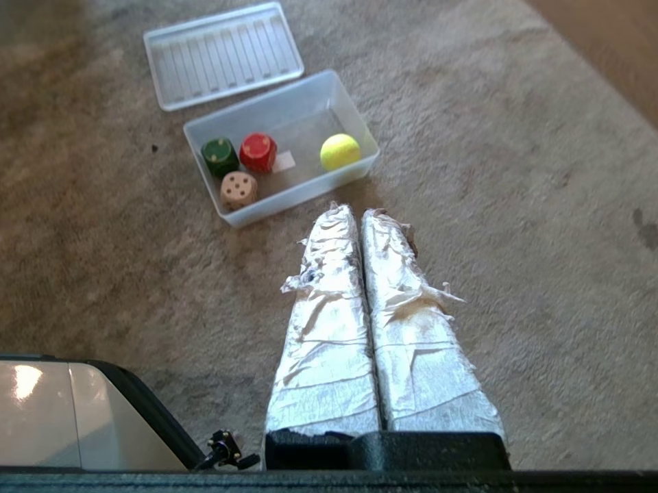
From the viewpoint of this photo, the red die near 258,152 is 71.0 cm away.
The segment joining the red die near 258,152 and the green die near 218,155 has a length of 6.5 cm.
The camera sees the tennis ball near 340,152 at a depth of 71.0 cm.
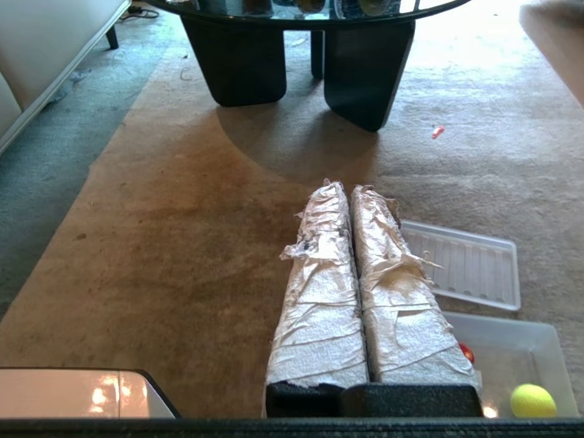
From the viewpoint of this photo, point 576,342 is 73.2 cm away.
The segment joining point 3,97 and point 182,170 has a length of 43.9 cm.
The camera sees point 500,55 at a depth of 153.0 cm.
